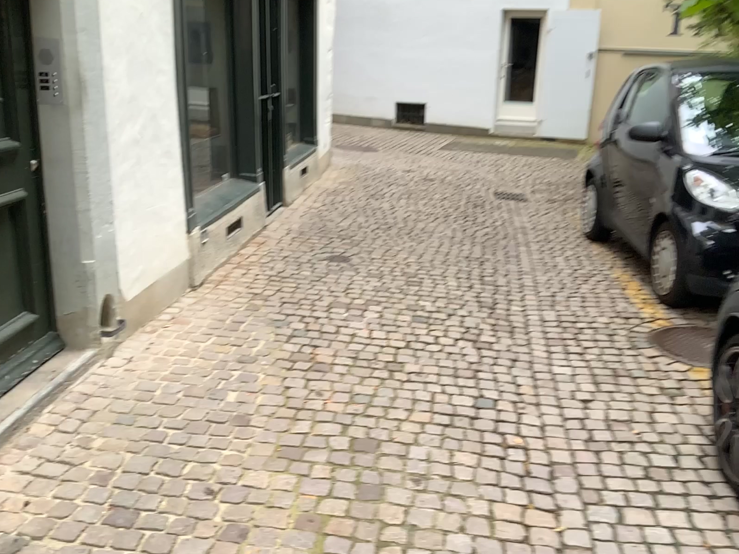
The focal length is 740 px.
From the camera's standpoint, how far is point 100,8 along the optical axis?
3150mm

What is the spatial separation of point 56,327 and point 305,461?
1343mm

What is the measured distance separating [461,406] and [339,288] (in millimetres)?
1699

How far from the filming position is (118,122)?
3409mm

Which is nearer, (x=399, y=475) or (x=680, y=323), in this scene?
(x=399, y=475)

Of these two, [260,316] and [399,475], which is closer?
[399,475]

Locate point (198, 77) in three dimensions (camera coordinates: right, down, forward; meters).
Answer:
(-1.01, -1.18, 4.41)

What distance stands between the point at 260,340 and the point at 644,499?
205 cm

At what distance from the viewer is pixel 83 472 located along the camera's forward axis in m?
2.63

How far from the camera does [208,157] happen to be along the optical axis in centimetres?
481

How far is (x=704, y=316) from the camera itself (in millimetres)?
4518

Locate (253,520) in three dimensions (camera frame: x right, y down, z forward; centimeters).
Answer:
(-38, 80, 242)

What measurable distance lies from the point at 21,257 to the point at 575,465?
238 cm

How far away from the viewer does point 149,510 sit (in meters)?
2.44

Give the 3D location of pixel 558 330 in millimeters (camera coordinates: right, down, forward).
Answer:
(1094, 309, 4279)

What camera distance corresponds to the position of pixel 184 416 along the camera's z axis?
3.06 meters

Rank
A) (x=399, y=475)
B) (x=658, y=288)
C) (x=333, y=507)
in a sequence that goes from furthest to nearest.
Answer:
(x=658, y=288) → (x=399, y=475) → (x=333, y=507)

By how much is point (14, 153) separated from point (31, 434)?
1.09 m

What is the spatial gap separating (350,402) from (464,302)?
5.34 feet

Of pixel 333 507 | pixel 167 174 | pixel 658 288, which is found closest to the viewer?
pixel 333 507

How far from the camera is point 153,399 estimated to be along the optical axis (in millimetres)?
3185

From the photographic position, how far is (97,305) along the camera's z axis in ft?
11.3

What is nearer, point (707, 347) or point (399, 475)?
point (399, 475)
